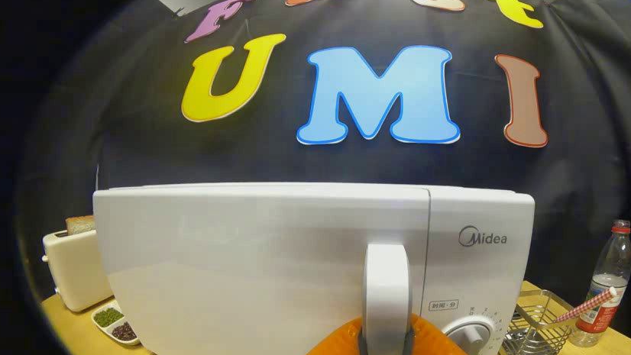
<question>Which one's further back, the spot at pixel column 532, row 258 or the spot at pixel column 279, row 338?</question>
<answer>spot at pixel column 532, row 258</answer>
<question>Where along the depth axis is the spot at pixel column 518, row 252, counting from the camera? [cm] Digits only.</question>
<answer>10.3</answer>
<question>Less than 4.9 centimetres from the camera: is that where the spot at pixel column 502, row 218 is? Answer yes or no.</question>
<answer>no</answer>
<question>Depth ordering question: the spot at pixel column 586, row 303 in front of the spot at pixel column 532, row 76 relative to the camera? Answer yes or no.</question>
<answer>yes</answer>
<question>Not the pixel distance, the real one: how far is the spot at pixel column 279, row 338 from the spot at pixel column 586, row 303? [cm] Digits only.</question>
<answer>29.9</answer>
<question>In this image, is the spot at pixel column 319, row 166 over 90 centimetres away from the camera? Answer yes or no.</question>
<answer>no</answer>
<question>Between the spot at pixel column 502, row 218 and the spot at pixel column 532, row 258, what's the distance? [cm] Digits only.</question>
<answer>52.6</answer>
